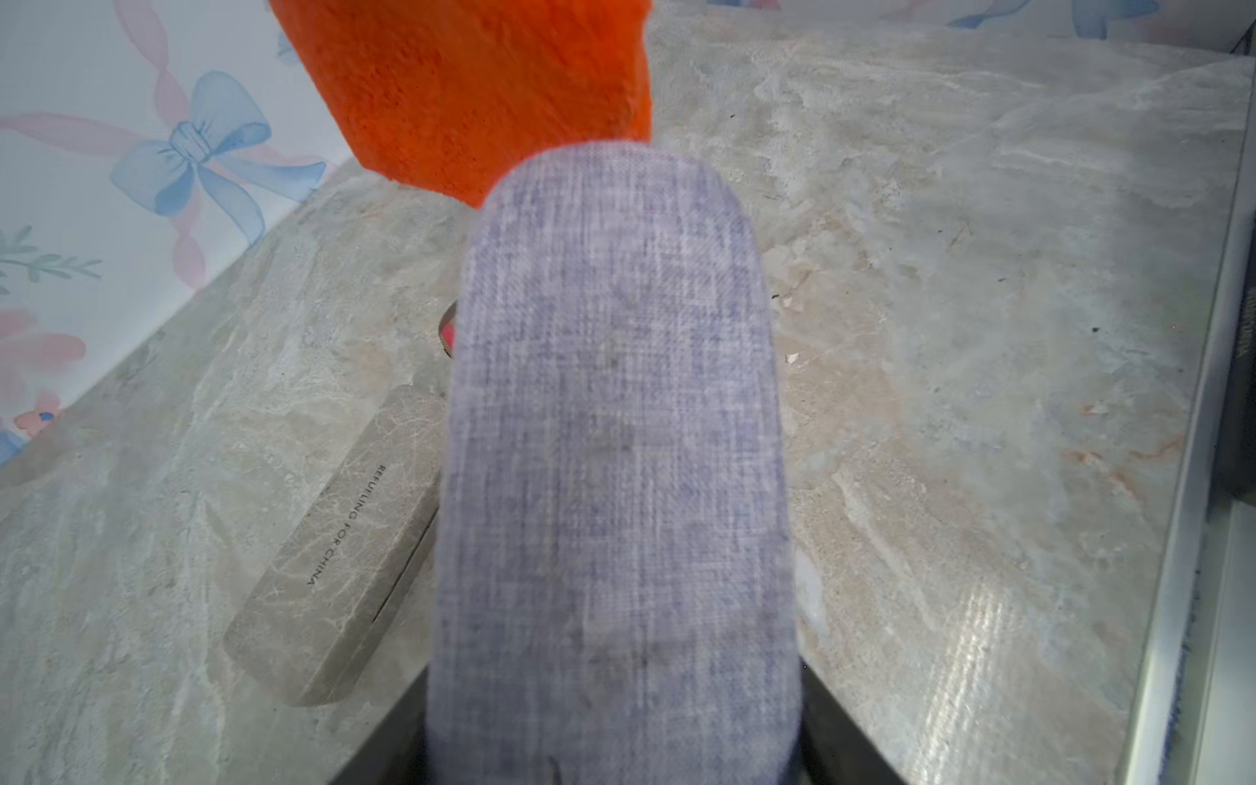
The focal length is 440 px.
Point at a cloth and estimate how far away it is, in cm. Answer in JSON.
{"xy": [617, 644], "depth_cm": 6.3}
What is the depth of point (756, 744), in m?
0.06
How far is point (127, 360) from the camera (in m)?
0.41
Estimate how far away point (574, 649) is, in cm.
6.2
